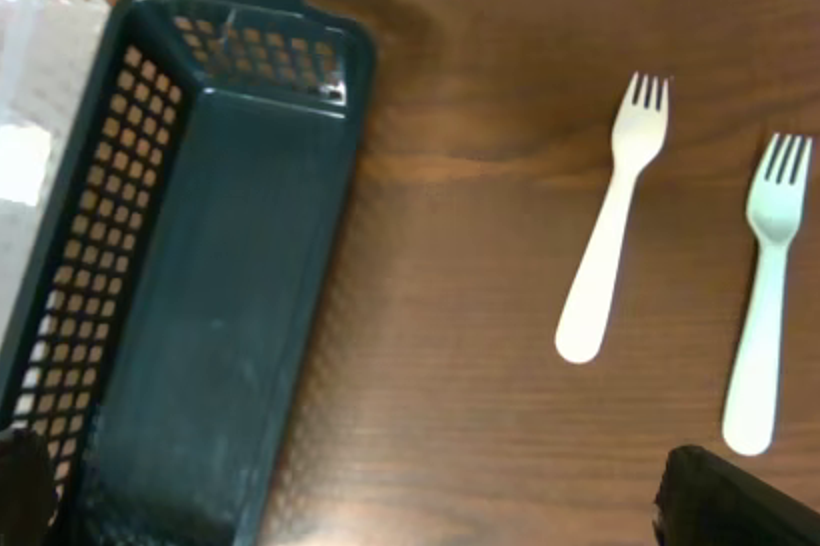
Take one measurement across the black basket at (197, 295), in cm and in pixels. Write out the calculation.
True span ≈ 12.7 cm
Edge pixels: (29, 264), (307, 340)
Span in pixels = √((307 - 29)² + (340 - 264)²) = 288 px
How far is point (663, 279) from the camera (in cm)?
32.8
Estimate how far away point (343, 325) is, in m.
0.346
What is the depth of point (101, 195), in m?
0.312
